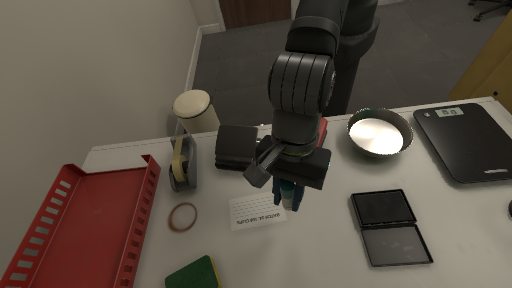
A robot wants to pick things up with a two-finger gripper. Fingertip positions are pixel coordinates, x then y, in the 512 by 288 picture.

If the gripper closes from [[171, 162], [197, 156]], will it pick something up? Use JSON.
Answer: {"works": true}

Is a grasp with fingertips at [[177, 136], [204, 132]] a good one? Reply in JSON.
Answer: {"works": false, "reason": "misses"}

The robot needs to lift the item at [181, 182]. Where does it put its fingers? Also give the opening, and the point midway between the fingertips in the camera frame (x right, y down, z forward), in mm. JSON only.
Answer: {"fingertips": [[169, 160], [199, 157]], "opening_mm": 83, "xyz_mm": [-188, 39, 587]}

